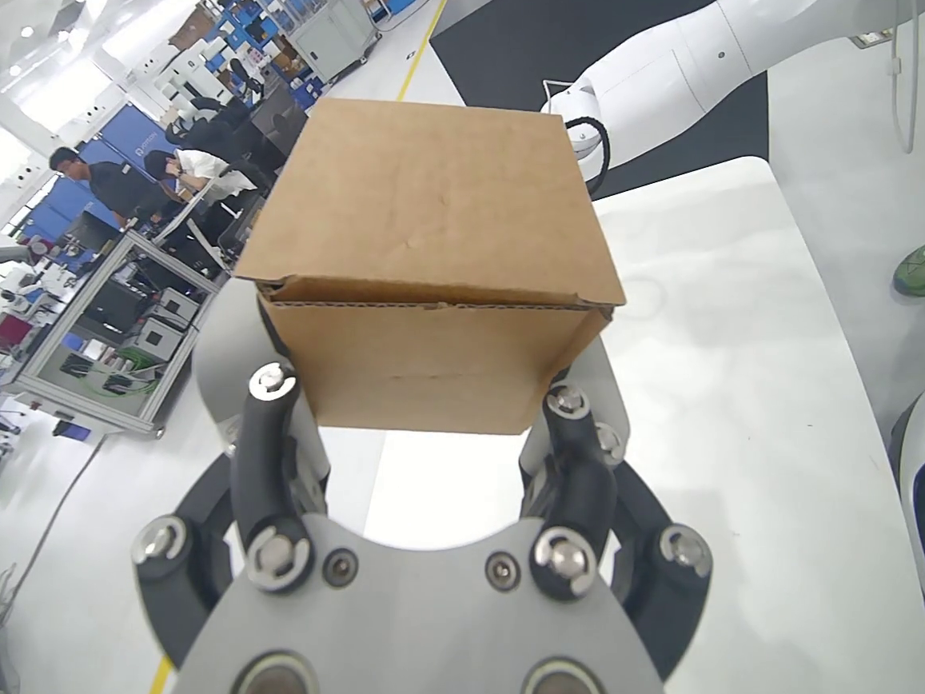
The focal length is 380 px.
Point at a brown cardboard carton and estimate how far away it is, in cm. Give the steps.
Position in the image: (428, 257)
Endpoints: (241, 256), (617, 279)
Size in pixels = sqrt((617 - 241)**2 + (279 - 256)**2) = 377 px
Physical size ~ 8.2 cm
Depth = focal length * physical size / size in pixels = 380 * 8.2 / 377 = 8.3 cm
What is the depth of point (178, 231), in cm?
295.4
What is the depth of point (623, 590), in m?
0.073
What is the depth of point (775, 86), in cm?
140.2
